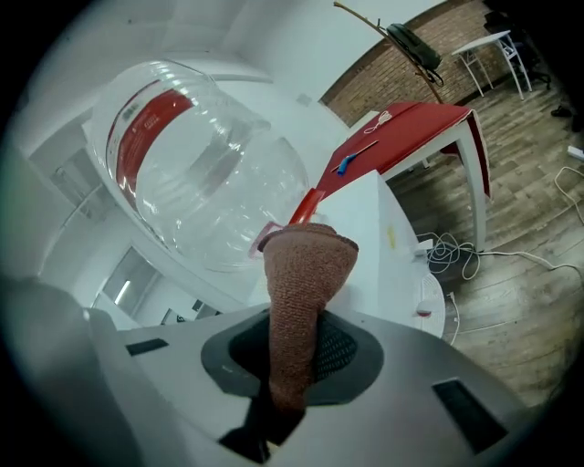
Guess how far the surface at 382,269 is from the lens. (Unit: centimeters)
9.8 centimeters
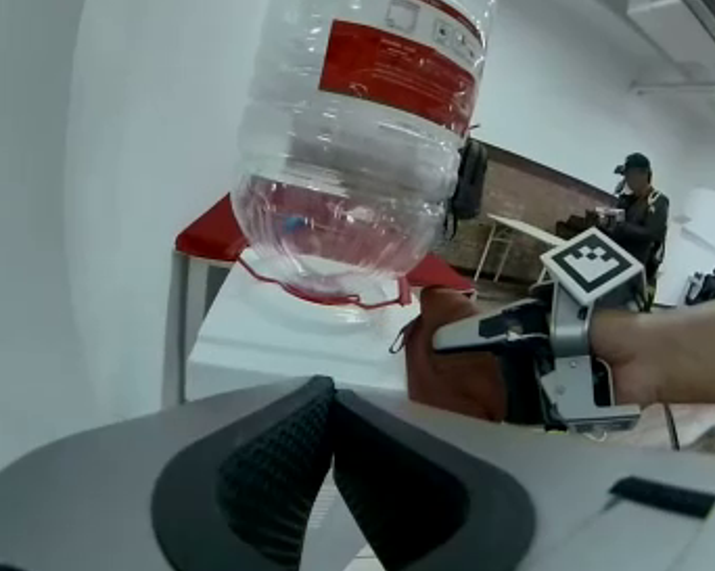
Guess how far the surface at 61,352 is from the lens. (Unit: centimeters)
31.1 centimeters
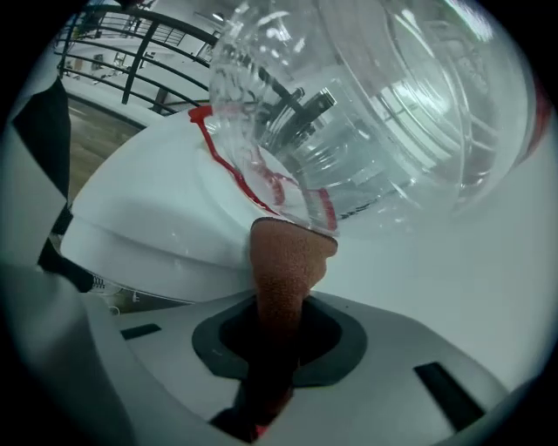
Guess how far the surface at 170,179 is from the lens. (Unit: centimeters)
9.6 centimeters
